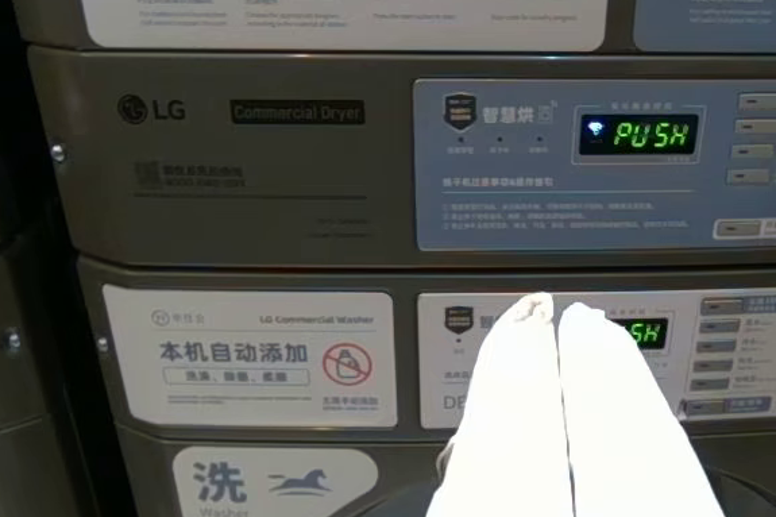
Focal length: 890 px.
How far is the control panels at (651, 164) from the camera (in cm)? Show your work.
Physical span: about 10.3 cm
Edge pixels: (651, 80), (651, 251)
Apparent span = 251 - 80 = 171 px
Distance from the camera = focal length * physical span / apparent span = 890 * 10.3 / 171 = 53.6 cm
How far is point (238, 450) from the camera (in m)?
0.636
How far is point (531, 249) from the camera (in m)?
0.558
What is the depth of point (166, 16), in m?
0.481
